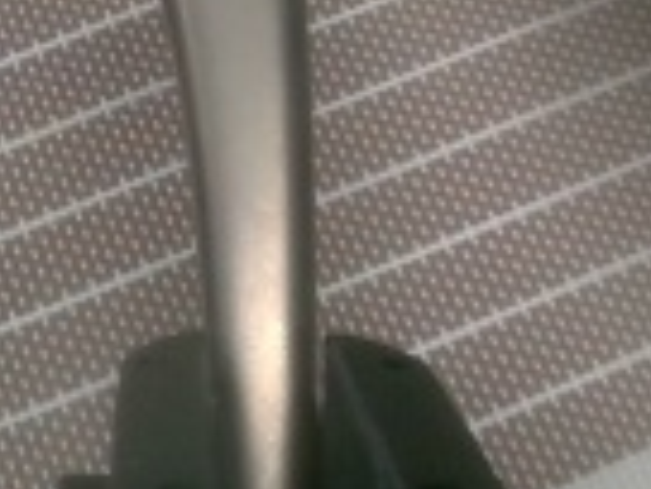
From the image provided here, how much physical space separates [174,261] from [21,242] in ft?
0.072

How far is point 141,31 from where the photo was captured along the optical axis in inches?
6.18

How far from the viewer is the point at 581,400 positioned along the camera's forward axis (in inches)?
5.82

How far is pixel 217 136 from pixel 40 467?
0.061 m

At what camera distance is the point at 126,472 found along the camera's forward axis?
76 millimetres

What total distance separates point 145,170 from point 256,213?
0.187 ft

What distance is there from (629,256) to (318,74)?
0.052 metres

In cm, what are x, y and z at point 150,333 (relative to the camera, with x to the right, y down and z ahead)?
(-2.5, 1.2, 14.3)

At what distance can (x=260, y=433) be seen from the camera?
3.54 inches

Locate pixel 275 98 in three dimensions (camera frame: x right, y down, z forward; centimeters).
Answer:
(-0.5, -1.4, 10.1)

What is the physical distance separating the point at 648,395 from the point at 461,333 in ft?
0.087

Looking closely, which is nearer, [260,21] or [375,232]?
[260,21]

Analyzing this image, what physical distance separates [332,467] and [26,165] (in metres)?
0.080

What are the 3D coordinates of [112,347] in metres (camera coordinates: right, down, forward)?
(-0.030, 0.014, 0.142)

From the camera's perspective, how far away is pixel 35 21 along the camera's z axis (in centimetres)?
15.6

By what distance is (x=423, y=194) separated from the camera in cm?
15.5

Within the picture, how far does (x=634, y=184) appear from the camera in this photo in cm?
16.0

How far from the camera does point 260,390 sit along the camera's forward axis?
0.091 m

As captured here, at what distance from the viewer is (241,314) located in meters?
0.094
